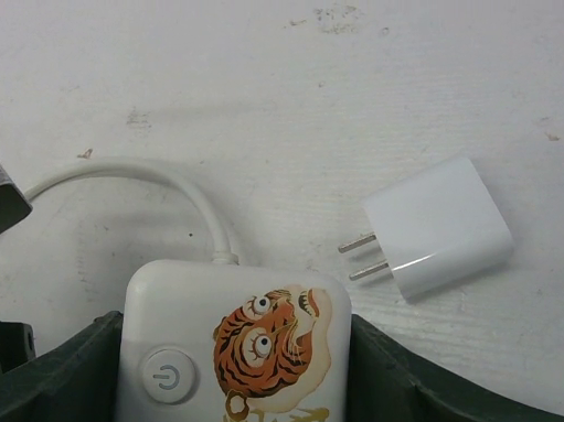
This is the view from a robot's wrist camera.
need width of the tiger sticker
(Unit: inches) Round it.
1 in

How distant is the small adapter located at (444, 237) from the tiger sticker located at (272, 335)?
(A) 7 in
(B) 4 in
B

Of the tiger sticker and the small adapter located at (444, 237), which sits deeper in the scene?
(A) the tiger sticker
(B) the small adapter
B

